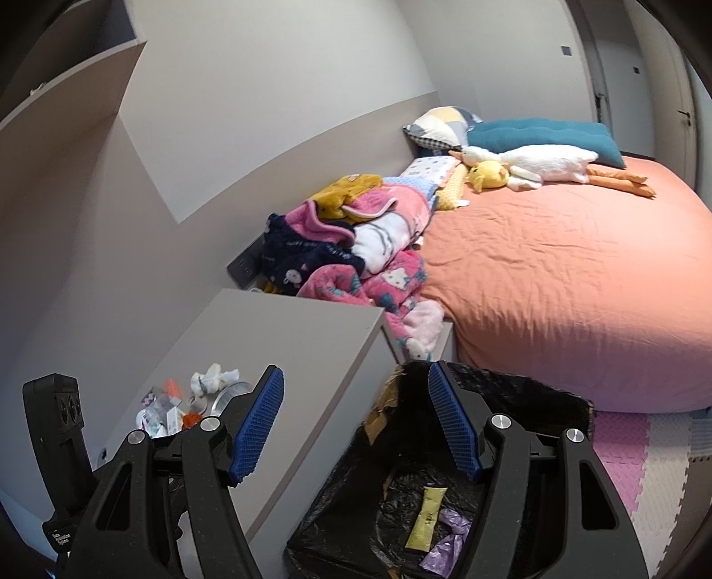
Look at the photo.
Prompt: What's the z-distance of the wrapper at <427, 517> from the camera?
(A) 0.363m
(B) 0.218m
Response: A

Prompt: How far does the camera sit from pixel <168, 103>?
(A) 0.256m
(B) 0.439m
Response: B

Prompt: How far are the wrapper at <427, 517> and pixel <291, 198> from each other?
(A) 1.996m
(B) 0.937m
Response: B

Prompt: Give me the range from the camera to pixel <240, 436>.
(A) 0.072m
(B) 0.035m
Response: A

Prompt: Pixel <171, 167> — depth?
(A) 1.886m
(B) 0.975m
(C) 0.260m
(D) 0.504m
Response: D

Prompt: What is the distance between the camera and pixel <291, 198>?
(A) 0.849m
(B) 1.544m
(C) 0.467m
Response: A

Prompt: does pixel <368, 269> sit closer to the lens than pixel <389, 509> does
(A) No
(B) Yes
Response: A

